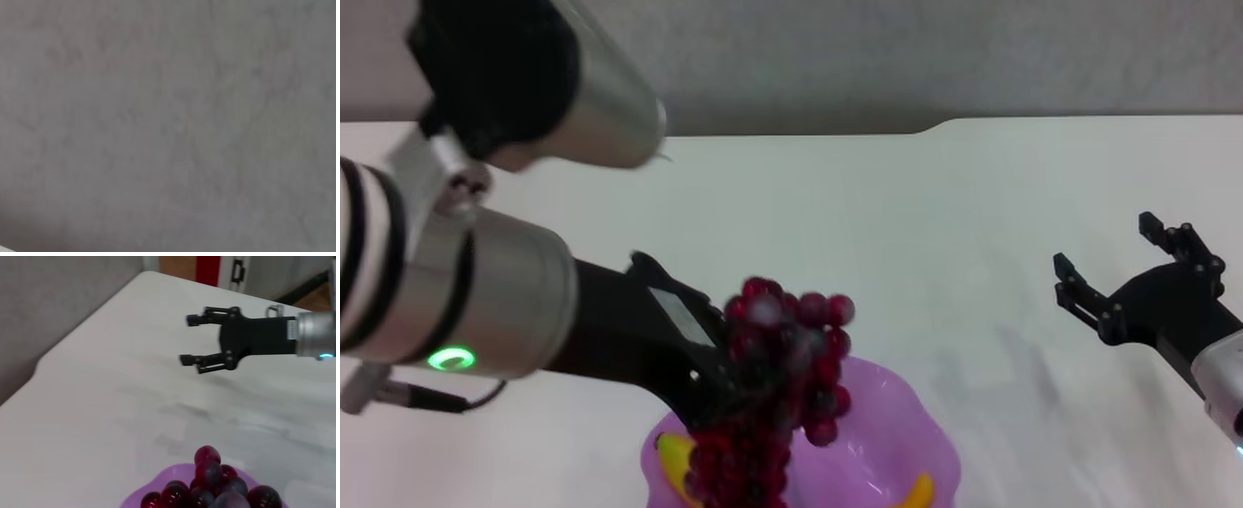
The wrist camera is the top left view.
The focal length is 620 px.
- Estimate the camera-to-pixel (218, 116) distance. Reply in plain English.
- It's 498 mm away.
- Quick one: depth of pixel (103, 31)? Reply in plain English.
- I'd say 521 mm.
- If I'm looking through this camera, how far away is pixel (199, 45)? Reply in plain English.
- 494 mm from the camera.
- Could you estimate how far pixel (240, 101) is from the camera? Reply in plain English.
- Estimated at 490 mm.
